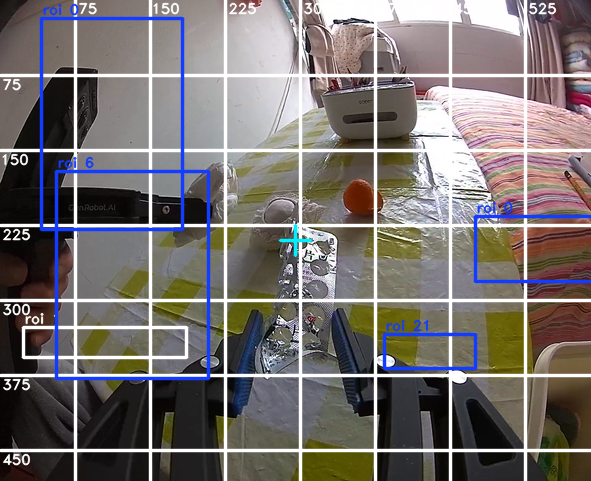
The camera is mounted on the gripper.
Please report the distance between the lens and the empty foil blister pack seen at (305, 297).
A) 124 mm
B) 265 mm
A)
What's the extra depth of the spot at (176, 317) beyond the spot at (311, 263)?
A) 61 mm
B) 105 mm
B)
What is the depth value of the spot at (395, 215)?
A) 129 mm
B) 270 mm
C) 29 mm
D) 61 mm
B)
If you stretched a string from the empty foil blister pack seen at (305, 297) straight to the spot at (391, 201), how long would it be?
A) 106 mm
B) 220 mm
B)
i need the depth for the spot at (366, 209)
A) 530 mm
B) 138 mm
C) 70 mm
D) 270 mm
D)
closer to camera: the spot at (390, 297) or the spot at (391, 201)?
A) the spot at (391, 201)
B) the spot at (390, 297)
B)
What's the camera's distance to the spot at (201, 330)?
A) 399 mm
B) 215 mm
B)
